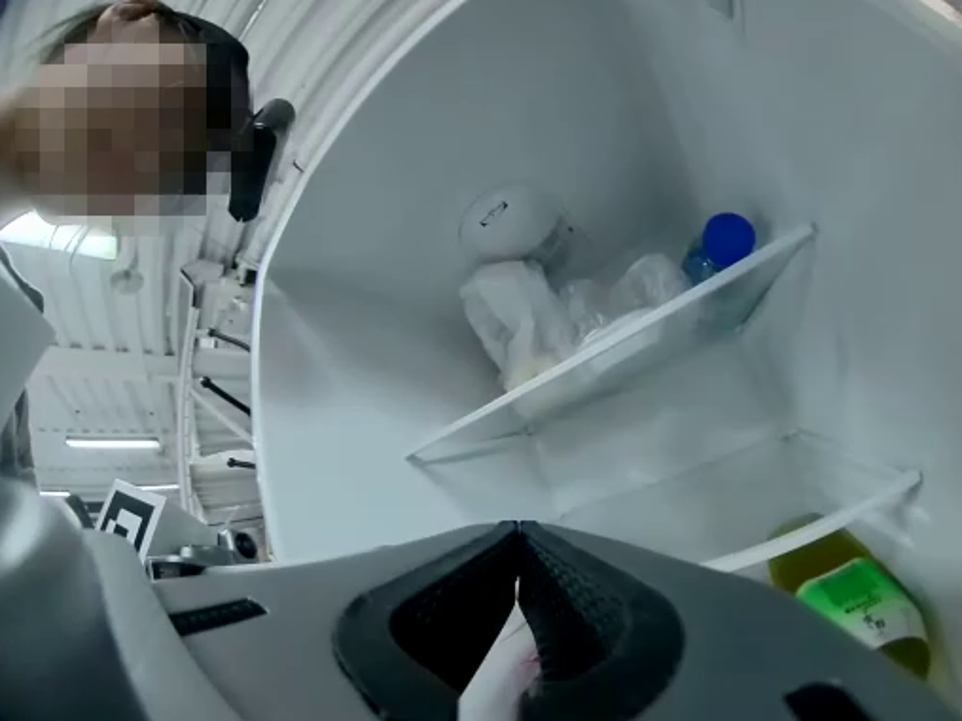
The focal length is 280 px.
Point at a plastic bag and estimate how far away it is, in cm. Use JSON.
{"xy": [517, 318], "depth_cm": 34.1}
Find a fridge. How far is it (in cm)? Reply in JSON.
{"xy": [741, 422], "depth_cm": 35.5}
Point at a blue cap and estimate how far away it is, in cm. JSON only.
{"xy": [730, 237], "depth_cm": 18.1}
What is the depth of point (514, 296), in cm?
33.2
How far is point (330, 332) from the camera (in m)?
0.290
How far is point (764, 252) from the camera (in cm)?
13.6
